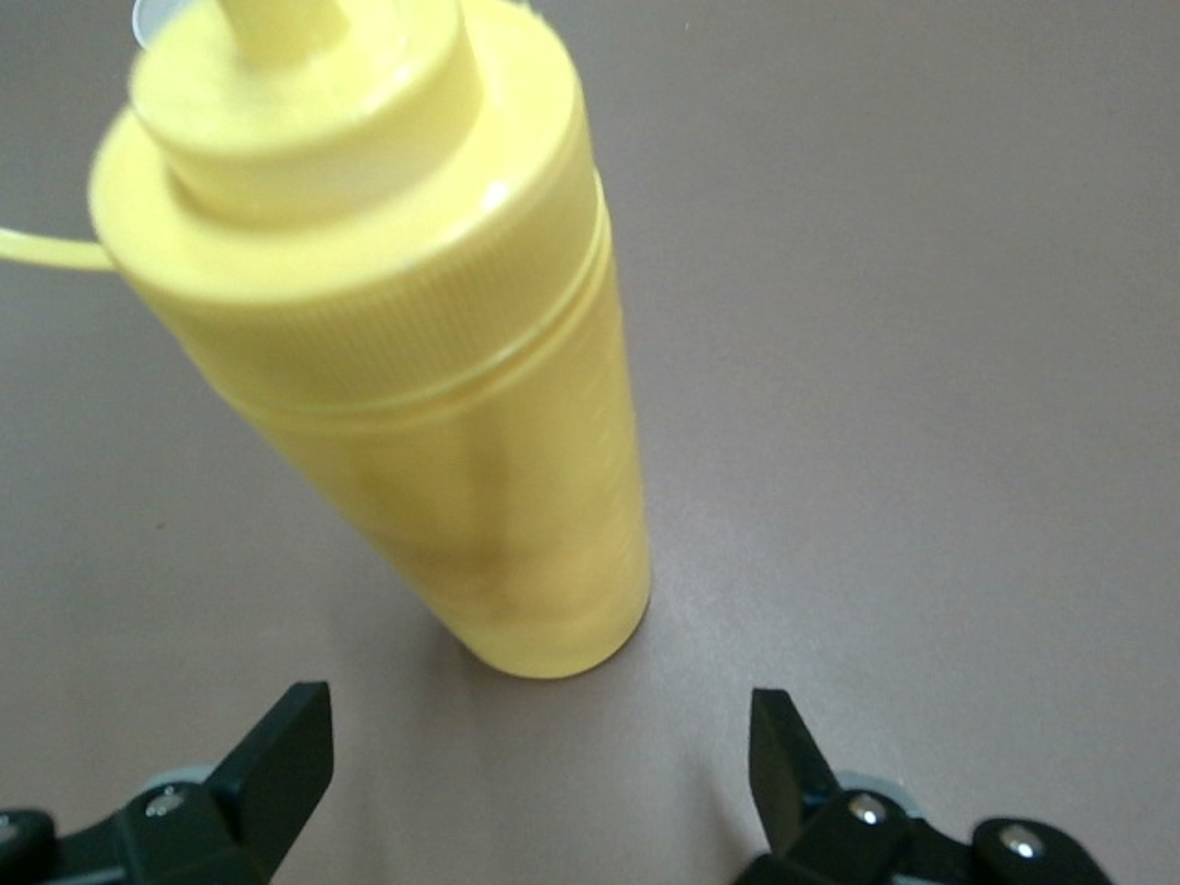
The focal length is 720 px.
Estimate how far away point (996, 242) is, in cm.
27.2
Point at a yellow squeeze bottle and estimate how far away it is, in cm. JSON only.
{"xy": [345, 192], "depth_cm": 7.5}
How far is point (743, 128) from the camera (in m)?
0.321
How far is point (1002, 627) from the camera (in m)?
0.203
